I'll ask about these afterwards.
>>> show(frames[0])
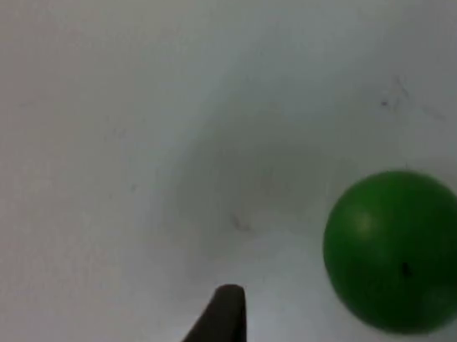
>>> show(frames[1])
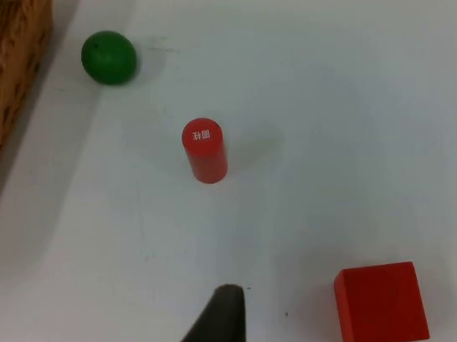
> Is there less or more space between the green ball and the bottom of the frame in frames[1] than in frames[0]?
more
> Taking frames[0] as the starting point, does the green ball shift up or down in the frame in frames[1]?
up
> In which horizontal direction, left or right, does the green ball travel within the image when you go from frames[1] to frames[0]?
right
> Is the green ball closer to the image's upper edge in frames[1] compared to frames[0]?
yes
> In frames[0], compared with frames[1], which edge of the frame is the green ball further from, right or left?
left
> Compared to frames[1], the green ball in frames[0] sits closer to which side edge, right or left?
right
